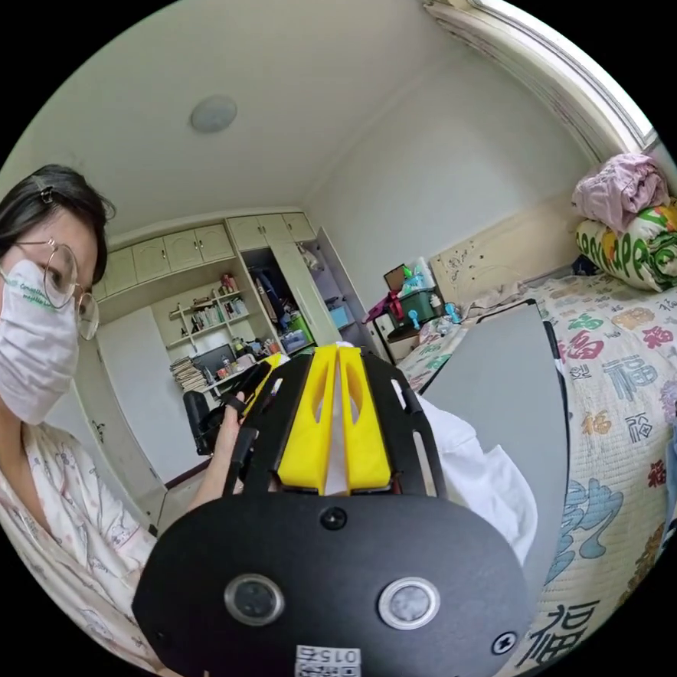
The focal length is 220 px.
Between the point at (390, 161) and the point at (230, 221), the more distant from the lens is the point at (230, 221).
The camera is separated from the point at (176, 465) by 373 centimeters.
The point at (193, 331) and the point at (391, 159) differ in depth, and the closer of them is the point at (391, 159).
The distance from the camera to the point at (180, 183) is 292 centimeters.
The point at (227, 373) has a depth from the camera of 416 centimeters.
Straight-line distance, the point at (193, 331) to the point at (230, 221): 281 centimeters.
The Euclidean distance from the point at (390, 161) to the point at (391, 159) measures 6 centimeters.
